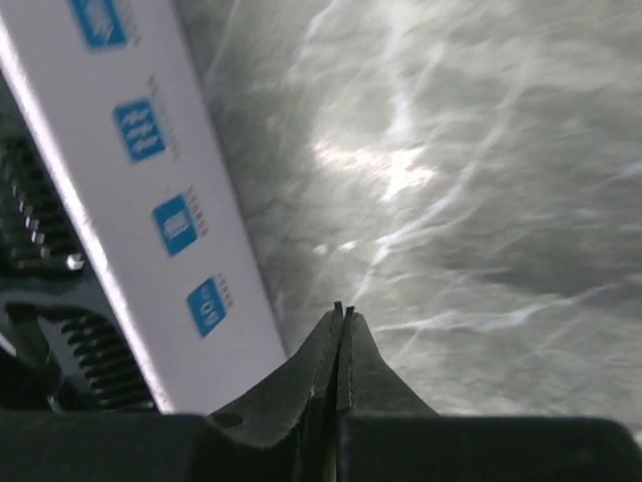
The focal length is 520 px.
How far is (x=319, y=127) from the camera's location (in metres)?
0.165

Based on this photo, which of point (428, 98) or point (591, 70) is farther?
point (428, 98)

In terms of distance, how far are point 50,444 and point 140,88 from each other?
0.460 ft

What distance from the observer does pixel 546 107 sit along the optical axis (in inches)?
5.29

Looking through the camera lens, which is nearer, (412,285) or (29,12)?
(29,12)

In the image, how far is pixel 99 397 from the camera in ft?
0.648

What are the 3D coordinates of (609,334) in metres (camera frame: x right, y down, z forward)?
(0.089, 0.029, 0.152)

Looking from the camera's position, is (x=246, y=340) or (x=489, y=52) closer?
(x=489, y=52)

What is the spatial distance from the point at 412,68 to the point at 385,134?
21 millimetres

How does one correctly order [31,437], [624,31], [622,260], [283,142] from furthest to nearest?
[283,142] > [622,260] > [624,31] > [31,437]

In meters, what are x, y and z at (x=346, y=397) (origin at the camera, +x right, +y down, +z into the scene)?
(0.004, 0.026, 0.085)

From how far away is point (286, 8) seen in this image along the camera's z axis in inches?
6.05

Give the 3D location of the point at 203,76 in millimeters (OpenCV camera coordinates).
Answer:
(-38, -54, 175)

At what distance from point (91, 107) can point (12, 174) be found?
38 millimetres

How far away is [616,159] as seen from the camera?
0.432ft

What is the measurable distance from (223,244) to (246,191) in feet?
0.068

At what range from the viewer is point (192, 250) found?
170mm

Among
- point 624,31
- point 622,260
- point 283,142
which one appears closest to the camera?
point 624,31

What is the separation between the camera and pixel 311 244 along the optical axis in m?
0.186

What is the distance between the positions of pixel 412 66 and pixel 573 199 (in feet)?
0.191

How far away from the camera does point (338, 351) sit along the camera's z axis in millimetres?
110

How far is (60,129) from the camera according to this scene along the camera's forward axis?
0.442 ft

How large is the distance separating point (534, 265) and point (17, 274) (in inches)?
6.62
